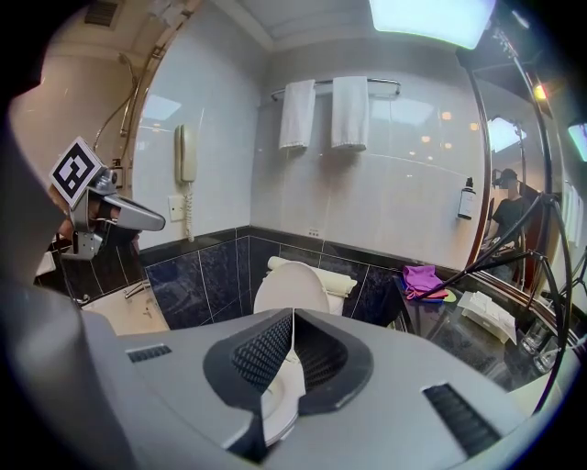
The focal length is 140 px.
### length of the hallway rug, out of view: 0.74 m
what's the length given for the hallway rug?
0.74 m

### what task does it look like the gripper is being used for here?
maybe cleaning or tidying a bathroom

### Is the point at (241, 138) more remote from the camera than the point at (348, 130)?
Yes

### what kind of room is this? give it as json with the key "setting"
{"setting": "bathroom"}

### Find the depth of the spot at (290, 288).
Close to 54.6 centimeters.

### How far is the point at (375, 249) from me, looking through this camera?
The camera is 55.9 centimeters from the point at (375, 249).

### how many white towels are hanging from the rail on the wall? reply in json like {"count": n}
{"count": 2}

